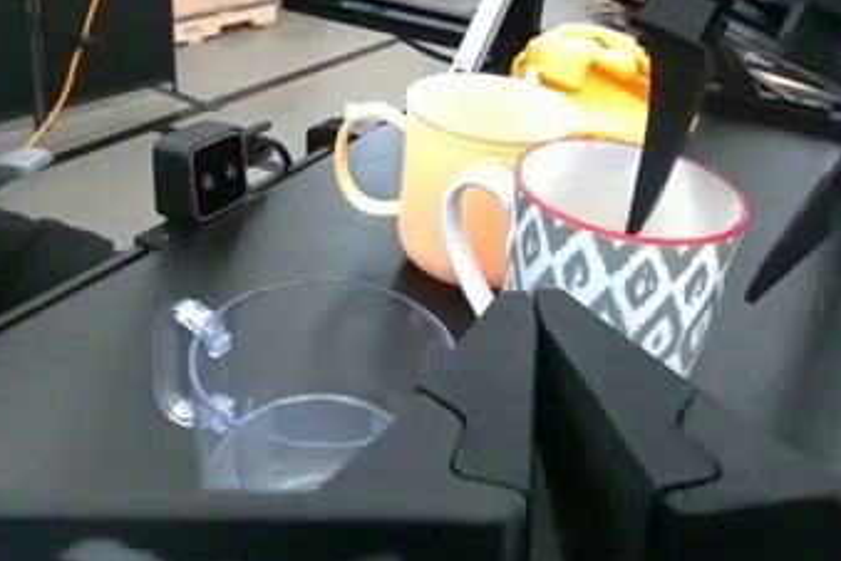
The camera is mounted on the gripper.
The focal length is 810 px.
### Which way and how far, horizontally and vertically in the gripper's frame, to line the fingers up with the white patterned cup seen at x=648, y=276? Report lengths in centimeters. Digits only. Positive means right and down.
(+5.3, +6.2)

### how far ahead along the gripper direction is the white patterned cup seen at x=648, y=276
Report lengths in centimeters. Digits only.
13.5

